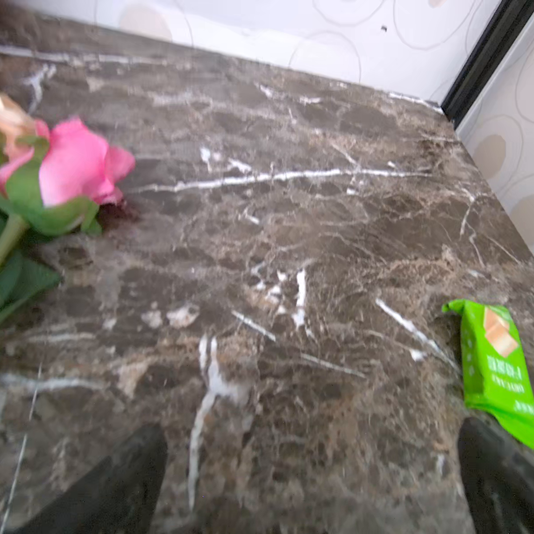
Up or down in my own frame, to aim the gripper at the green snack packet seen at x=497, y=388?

down

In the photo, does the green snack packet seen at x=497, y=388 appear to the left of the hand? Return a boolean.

false

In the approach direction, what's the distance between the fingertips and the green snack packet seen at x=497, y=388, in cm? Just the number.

6.1

